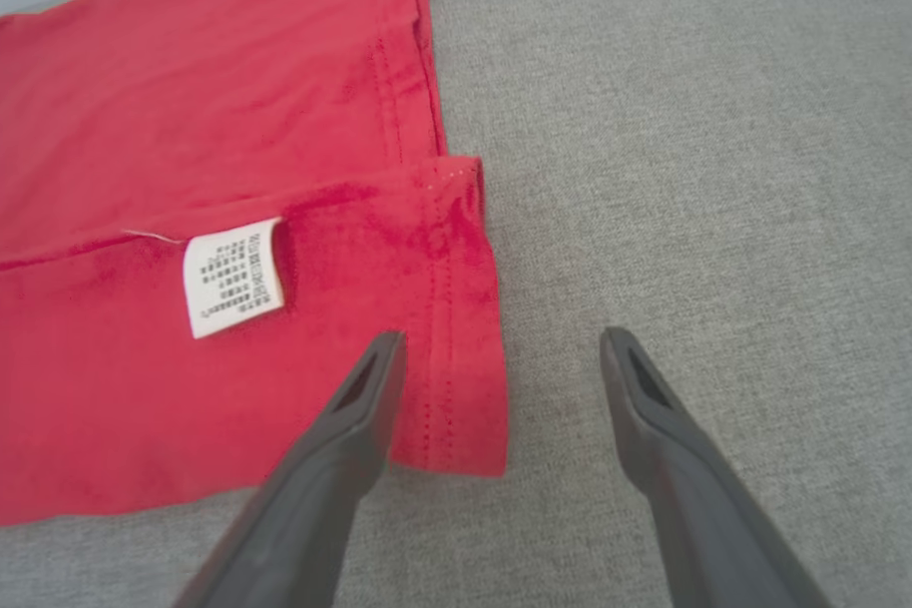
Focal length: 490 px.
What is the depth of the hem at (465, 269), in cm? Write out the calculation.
Actual span ≈ 9.1 cm
Edge pixels: (447, 472), (475, 159)
Span in pixels = √((475 − 447)² + (472 − 159)²) = 314 px
Distance from the camera = focal length × actual span ÷ span in pixels = 490 × 9.1 ÷ 314 = 14.2 cm
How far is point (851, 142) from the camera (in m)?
0.15
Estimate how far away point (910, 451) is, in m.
0.12
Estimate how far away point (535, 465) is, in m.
0.12
